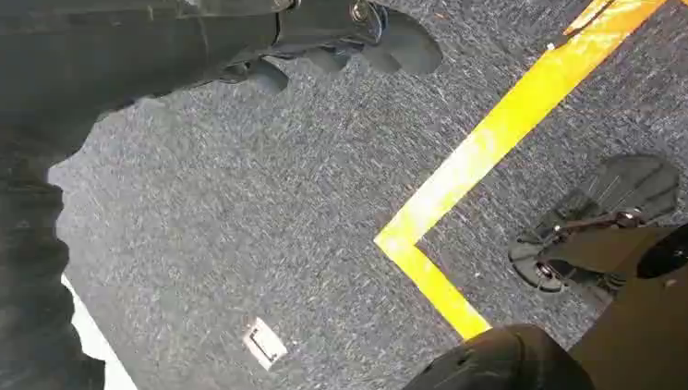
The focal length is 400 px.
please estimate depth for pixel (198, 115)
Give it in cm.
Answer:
98 cm
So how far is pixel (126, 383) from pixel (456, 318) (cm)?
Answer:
129 cm
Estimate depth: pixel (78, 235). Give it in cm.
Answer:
137 cm
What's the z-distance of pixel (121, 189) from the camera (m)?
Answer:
1.19 m
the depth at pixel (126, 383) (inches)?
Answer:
56 in
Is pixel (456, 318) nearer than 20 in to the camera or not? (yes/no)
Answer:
No
